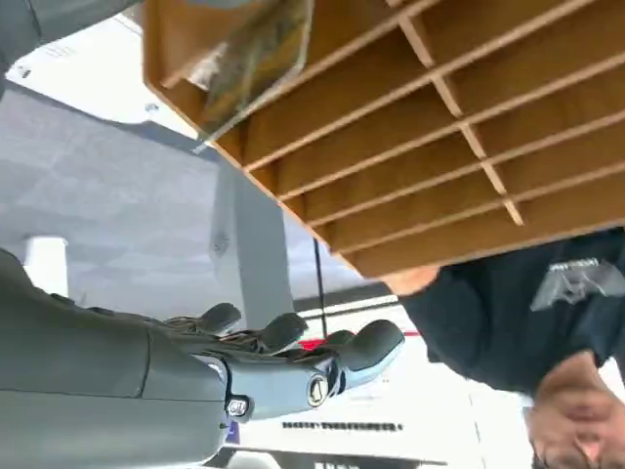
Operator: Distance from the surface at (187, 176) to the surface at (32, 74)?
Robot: 2.02 metres.
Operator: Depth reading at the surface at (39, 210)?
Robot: 2.26 metres.
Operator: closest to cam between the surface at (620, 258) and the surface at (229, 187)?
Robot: The surface at (620, 258).
